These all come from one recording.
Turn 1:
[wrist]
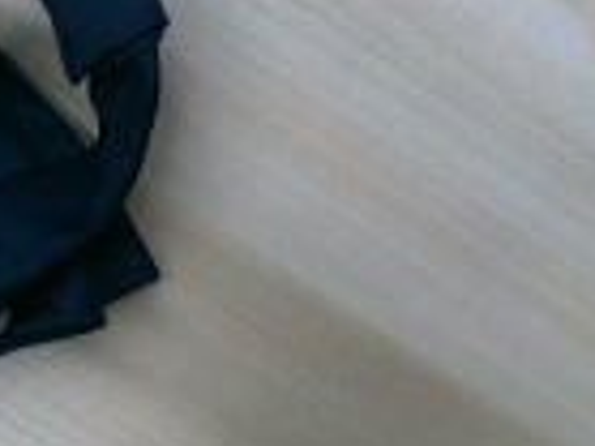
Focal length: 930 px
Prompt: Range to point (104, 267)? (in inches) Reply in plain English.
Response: Roughly 6.0 inches from the viewpoint.

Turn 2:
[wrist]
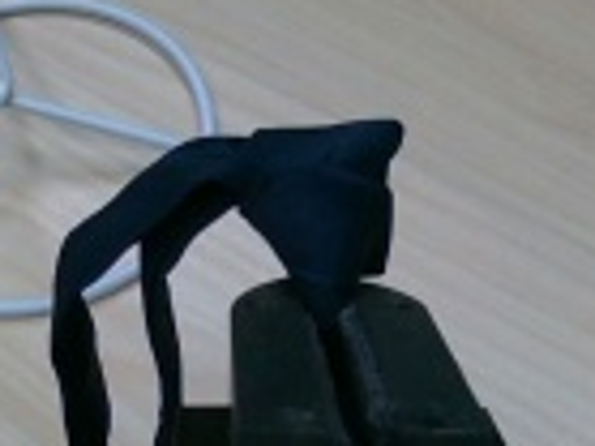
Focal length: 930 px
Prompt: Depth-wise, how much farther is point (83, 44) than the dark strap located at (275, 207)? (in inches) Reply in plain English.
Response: It's 9.7 inches farther away.

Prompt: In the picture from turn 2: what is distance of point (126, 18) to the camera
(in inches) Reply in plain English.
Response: The depth is 14.1 inches.

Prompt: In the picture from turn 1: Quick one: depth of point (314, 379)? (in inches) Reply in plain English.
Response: It's about 6.1 inches away.

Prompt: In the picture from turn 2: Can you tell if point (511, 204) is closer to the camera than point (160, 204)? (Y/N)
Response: N

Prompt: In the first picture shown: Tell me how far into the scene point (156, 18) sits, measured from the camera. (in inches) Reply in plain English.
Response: Roughly 5.6 inches.

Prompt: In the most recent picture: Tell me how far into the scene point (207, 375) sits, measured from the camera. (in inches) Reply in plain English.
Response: Roughly 11.4 inches.

